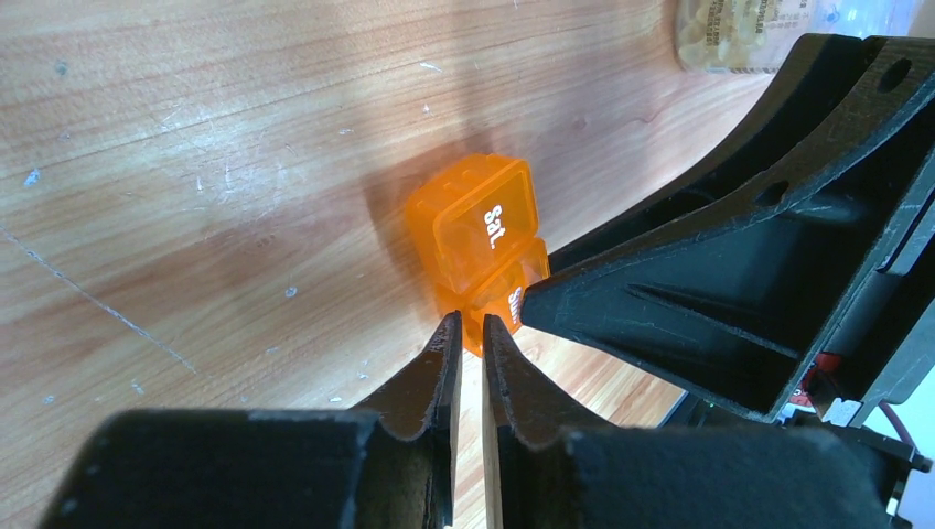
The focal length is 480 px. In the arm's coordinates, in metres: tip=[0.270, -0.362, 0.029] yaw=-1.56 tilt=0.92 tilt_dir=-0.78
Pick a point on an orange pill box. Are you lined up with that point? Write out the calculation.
Orange pill box: at (472, 217)
Spot straight below the gripper: (429, 305)
Error right in the picture ≈ -0.003 m
Error up in the picture ≈ 0.035 m
Picture right, in the arm's axes = (cos(yaw), sin(yaw)) = (cos(-1.56), sin(-1.56)) = (0.011, -1.000)
Picture up, in the arm's axes = (-sin(yaw), cos(yaw)) = (1.000, 0.011)
Move = error right × picture right + error up × picture up = -0.003 × (0.011, -1.000) + 0.035 × (1.000, 0.011) = (0.035, 0.003) m
New position = tip + move = (0.270, -0.362) + (0.035, 0.003) = (0.305, -0.359) m
Length of the move = √(0.035² + 0.003²) = 0.035 m
Lined up (within 0.02 m)? 0.035 ≥ 0.02, so no
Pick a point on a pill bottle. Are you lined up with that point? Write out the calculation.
Pill bottle: at (738, 35)
Spot straight below the gripper: (429, 305)
Error right in the picture ≈ 0.153 m
Error up in the picture ≈ 0.101 m
Picture right, in the arm's axes = (cos(yaw), sin(yaw)) = (cos(-1.56), sin(-1.56)) = (0.011, -1.000)
Picture up, in the arm's axes = (-sin(yaw), cos(yaw)) = (1.000, 0.011)
Move = error right × picture right + error up × picture up = 0.153 × (0.011, -1.000) + 0.101 × (1.000, 0.011) = (0.103, -0.152) m
New position = tip + move = (0.270, -0.362) + (0.103, -0.152) = (0.373, -0.514) m
Length of the move = √(0.103² + (-0.152)²) = 0.184 m
Lined up (within 0.02 m)? 0.184 ≥ 0.02, so no
